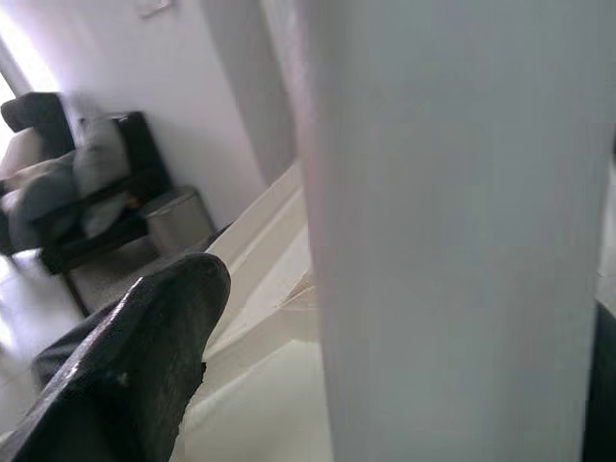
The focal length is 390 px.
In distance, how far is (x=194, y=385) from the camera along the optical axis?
0.075 metres

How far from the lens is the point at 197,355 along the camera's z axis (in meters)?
0.078

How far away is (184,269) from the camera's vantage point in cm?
8.4

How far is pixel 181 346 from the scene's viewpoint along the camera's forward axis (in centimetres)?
7.2

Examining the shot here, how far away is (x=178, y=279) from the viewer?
0.079 metres

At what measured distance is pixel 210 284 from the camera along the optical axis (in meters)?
0.087

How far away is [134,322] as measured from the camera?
65mm

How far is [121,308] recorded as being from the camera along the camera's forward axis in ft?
0.229

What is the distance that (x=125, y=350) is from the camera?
0.060m
